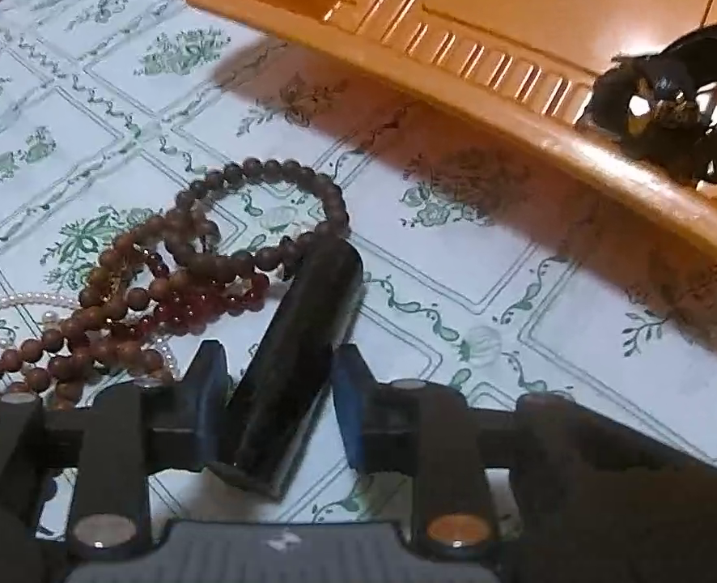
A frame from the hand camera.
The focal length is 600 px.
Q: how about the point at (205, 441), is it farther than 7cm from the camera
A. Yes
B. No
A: A
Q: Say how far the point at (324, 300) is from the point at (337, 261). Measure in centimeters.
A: 1.5cm
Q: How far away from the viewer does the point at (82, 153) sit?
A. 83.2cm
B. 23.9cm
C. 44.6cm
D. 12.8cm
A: B
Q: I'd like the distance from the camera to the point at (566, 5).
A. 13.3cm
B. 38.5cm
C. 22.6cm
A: C
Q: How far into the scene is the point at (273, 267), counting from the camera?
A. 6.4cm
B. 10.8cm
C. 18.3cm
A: C
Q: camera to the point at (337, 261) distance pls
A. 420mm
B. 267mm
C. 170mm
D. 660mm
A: C
